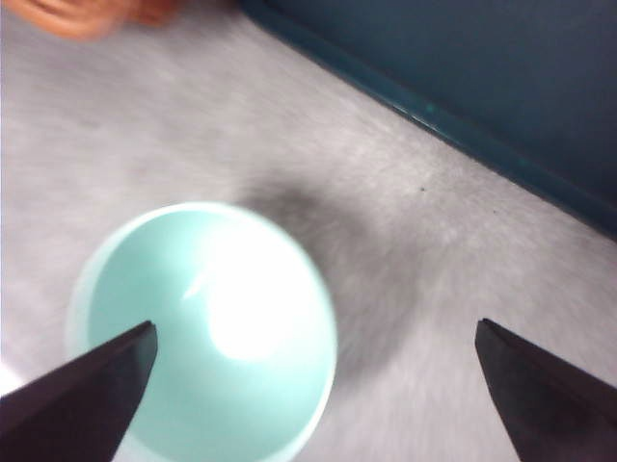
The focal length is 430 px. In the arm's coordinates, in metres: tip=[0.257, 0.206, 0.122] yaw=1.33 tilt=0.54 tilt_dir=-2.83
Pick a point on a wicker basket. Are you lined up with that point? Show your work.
Wicker basket: pixel (82, 19)
Spot straight below the gripper: (374, 304)
Offset right in the image: about -0.113 m
Offset up in the image: about 0.122 m
Image right, in the arm's axes = (cos(yaw), sin(yaw)) = (cos(1.33), sin(1.33)) = (0.238, 0.971)
Image up, in the arm's axes = (-sin(yaw), cos(yaw)) = (-0.971, 0.238)
Move = offset right * image right + offset up * image up = -0.113 * (0.238, 0.971) + 0.122 * (-0.971, 0.238) = (-0.145, -0.081) m
New position = tip + move = (0.257, 0.206) + (-0.145, -0.081) = (0.112, 0.125) m
Length of the move = sqrt((-0.145)^2 + (-0.081)^2) = 0.166 m
Lined up (within 0.02 m)? 0.166 >= 0.02, so no
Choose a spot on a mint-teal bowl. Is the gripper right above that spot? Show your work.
Mint-teal bowl: pixel (234, 295)
Spot straight below the gripper: (374, 304)
Offset right in the image: about -0.076 m
Offset up in the image: about 0.002 m
Image right, in the arm's axes = (cos(yaw), sin(yaw)) = (cos(1.33), sin(1.33)) = (0.238, 0.971)
Image up, in the arm's axes = (-sin(yaw), cos(yaw)) = (-0.971, 0.238)
Move = offset right * image right + offset up * image up = -0.076 * (0.238, 0.971) + 0.002 * (-0.971, 0.238) = (-0.020, -0.073) m
New position = tip + move = (0.257, 0.206) + (-0.020, -0.073) = (0.237, 0.133) m
Length of the move = sqrt((-0.020)^2 + (-0.073)^2) = 0.076 m
Lined up (within 0.02 m)? 0.076 >= 0.02, so no
